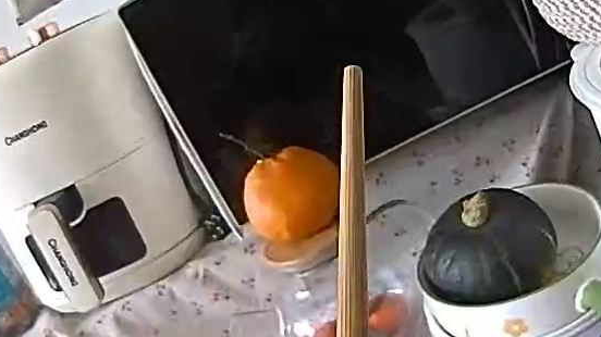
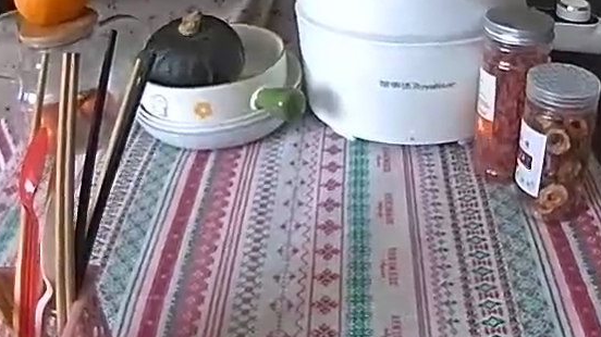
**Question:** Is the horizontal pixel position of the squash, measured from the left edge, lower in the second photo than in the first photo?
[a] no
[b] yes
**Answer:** b

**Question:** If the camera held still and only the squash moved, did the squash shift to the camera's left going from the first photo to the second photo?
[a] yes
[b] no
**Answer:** a

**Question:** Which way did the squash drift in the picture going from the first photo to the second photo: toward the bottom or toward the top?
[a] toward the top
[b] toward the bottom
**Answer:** a

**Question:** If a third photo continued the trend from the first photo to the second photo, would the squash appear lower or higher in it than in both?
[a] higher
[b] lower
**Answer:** a

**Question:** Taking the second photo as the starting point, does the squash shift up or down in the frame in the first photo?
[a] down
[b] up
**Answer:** a

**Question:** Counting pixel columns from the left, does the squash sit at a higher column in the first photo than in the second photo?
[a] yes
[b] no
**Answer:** a

